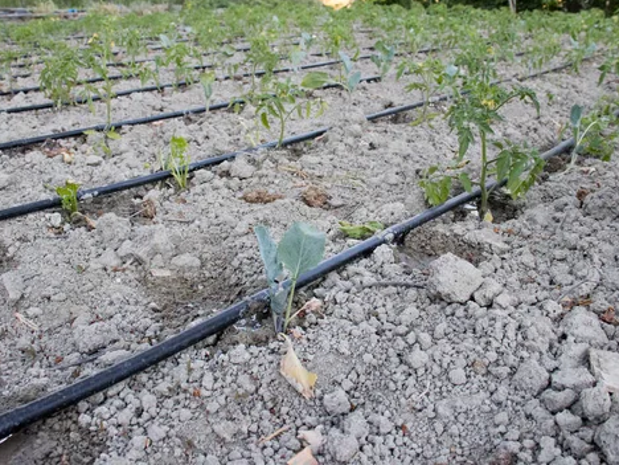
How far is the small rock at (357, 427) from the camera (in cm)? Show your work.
Endpoints: (356, 410), (356, 439)
Actual size ≈ 6.2 cm
Size in pixels = 439 - 410 = 29 px
Focal length ≈ 600 px
Distance = focal length * actual size / size in pixels = 600 * 6.2 / 29 = 128.3 cm
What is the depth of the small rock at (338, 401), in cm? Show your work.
Endpoints: (322, 401), (350, 401)
Actual size ≈ 6.5 cm
Size in pixels = 350 - 322 = 28 px
Distance = focal length * actual size / size in pixels = 600 * 6.5 / 28 = 139.3 cm
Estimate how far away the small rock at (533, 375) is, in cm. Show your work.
Endpoints: (518, 367), (545, 388)
Actual size ≈ 8.0 cm
Size in pixels = sqrt((545 - 518)^2 + (388 - 367)^2) = 34 px
Distance = focal length * actual size / size in pixels = 600 * 8.0 / 34 = 141.2 cm
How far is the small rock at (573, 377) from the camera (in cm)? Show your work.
Endpoints: (551, 383), (595, 378)
Actual size ≈ 10.0 cm
Size in pixels = sqrt((595 - 551)^2 + (383 - 378)^2) = 44 px
Distance = focal length * actual size / size in pixels = 600 * 10.0 / 44 = 136.4 cm
